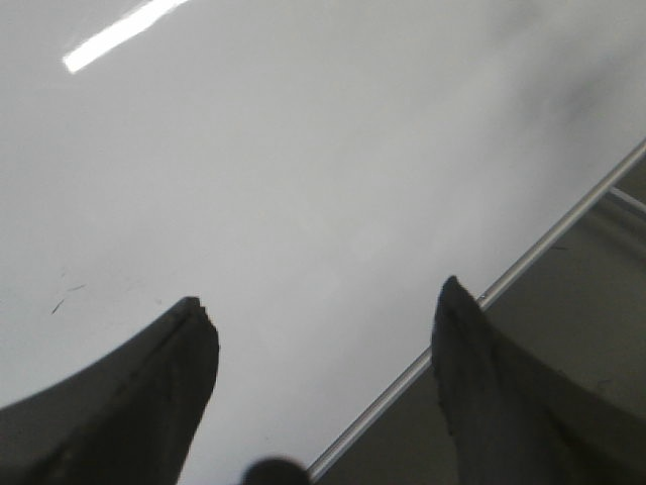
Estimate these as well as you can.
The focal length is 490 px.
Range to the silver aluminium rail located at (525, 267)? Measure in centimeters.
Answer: around 53.0 centimeters
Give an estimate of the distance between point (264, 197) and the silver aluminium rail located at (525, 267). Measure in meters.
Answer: around 0.304 meters
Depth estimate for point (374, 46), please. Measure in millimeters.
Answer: around 404 millimeters
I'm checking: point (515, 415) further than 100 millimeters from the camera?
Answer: no
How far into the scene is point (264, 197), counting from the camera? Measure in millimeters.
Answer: around 391 millimeters
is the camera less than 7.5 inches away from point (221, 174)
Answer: no
